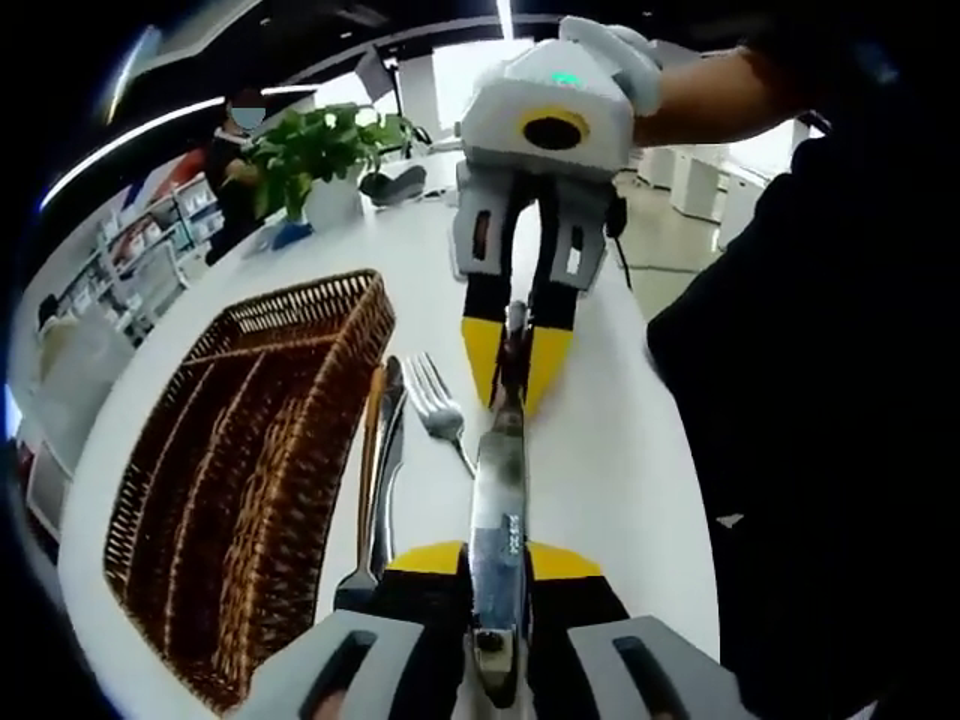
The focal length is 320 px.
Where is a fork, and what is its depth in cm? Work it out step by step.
Pixel: (435, 405)
Opposite edges: (425, 425), (460, 407)
Size in the image = √((460 - 425)² + (425 - 407)²) = 39 px
True size ≈ 2.7 cm
Distance from the camera = focal length · true size / size in the image = 320 · 2.7 / 39 = 22.2 cm
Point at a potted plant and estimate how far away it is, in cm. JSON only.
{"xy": [315, 152], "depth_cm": 40.3}
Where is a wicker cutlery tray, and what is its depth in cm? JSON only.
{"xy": [248, 479], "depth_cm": 17.3}
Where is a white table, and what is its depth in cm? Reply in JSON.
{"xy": [630, 495], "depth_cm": 16.3}
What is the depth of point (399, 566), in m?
0.09
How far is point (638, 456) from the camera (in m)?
0.18
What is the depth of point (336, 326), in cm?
28.2
